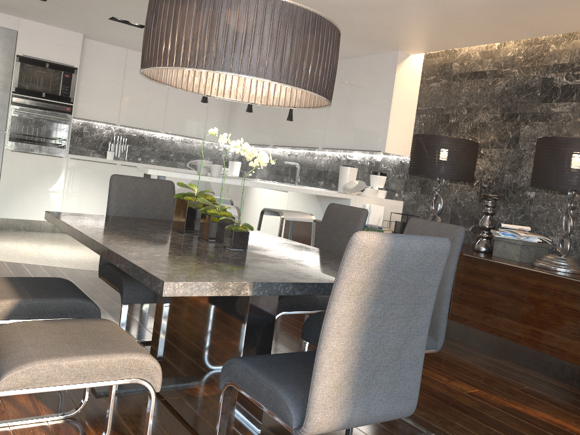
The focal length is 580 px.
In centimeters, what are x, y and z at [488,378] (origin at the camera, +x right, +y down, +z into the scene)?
(124, 101, 354)

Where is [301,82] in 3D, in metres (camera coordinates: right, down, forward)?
(0.04, -0.51, 2.18)

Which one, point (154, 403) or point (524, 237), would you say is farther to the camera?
point (524, 237)

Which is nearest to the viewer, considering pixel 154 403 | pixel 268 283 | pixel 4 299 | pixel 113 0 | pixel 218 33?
pixel 268 283

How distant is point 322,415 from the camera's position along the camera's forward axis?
1519mm

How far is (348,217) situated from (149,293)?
1.12 m

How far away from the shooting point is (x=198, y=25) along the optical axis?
2093 mm

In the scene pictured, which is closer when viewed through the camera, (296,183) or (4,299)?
(4,299)

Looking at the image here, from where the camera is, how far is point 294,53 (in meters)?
2.14

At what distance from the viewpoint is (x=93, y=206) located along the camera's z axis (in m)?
7.72

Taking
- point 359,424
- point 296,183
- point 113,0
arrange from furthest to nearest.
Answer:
point 296,183, point 113,0, point 359,424

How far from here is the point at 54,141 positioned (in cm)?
739

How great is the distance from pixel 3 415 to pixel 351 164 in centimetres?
489

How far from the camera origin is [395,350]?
1619 mm

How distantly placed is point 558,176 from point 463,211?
1506 mm

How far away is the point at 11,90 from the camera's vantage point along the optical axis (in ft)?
23.2

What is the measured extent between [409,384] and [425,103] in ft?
15.0

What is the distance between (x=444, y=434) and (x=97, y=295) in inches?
115

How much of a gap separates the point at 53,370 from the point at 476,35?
14.0ft

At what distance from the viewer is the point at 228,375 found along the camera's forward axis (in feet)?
6.17

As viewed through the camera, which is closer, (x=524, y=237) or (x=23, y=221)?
(x=524, y=237)

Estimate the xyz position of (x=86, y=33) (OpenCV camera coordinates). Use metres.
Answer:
(-2.49, -2.27, 7.35)

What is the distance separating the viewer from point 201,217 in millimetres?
2560
